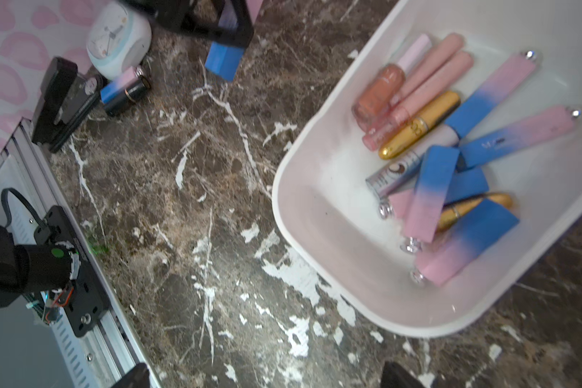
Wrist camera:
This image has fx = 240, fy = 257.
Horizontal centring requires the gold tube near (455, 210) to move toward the left.
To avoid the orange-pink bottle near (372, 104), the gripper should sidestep left.
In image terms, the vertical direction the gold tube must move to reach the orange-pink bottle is up.
